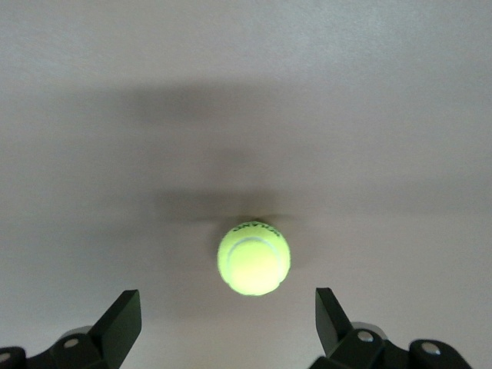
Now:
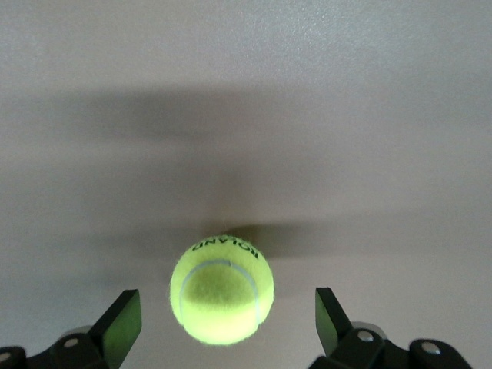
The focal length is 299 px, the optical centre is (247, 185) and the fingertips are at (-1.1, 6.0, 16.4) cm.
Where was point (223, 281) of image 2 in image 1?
[256, 252]
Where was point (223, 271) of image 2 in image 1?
[256, 245]
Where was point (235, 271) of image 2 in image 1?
[264, 245]
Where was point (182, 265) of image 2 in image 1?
[227, 241]
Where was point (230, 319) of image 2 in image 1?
[260, 277]
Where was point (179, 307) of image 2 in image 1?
[226, 270]
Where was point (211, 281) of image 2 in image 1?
[248, 252]
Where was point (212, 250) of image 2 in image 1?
[248, 231]
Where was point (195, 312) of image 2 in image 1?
[237, 273]
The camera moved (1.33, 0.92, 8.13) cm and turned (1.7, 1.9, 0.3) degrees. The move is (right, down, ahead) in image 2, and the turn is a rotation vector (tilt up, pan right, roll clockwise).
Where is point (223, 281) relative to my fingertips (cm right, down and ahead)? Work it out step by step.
In image 1: (256, 252)
Lens distortion: small
Without the rotation = (256, 252) rotated by (-1.7, -1.9, -0.3) degrees = (246, 261)
Parallax in x = 246 - 223 = 23 px
Pixels from centre = 246 - 247 = -1 px
Depth = (focal length × move right - pixels from centre × move ahead) / parallax = (299 × 1.33 - (-1) × 8.13) / 23 = (397.67 - (-8.13)) / 23 = 405.8 / 23 = 17.6 cm
Right of the camera = (x - centre x) × depth / focal length = (223 - 247) × 17.6 / 299 = -1.4 cm
Down from the camera = (y - centre y) × depth / focal length = (281 - 185) × 17.6 / 299 = 5.7 cm
Offset = (right, down, depth) - fingertips = (-1.4, 5.7, 17.6) - (-1.1, 6.0, 16.4) = (-0.3, -0.3, 1.2) cm
Between the fingers? maybe
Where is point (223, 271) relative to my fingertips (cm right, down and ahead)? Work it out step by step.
In image 1: (256, 245)
Lens distortion: small
Without the rotation = (256, 245) rotated by (-1.7, -1.9, -0.3) degrees = (246, 254)
Parallax in x = 246 - 223 = 23 px
Pixels from centre = 246 - 247 = -1 px
Depth = (focal length × move right - pixels from centre × move ahead) / parallax = (299 × 1.33 - (-1) × 8.13) / 23 = (397.67 - (-8.13)) / 23 = 405.8 / 23 = 17.6 cm
Right of the camera = (x - centre x) × depth / focal length = (223 - 247) × 17.6 / 299 = -1.4 cm
Down from the camera = (y - centre y) × depth / focal length = (271 - 185) × 17.6 / 299 = 5.1 cm
Offset = (right, down, depth) - fingertips = (-1.4, 5.1, 17.6) - (-1.1, 6.0, 16.4) = (-0.3, -0.9, 1.2) cm
Between the fingers? maybe
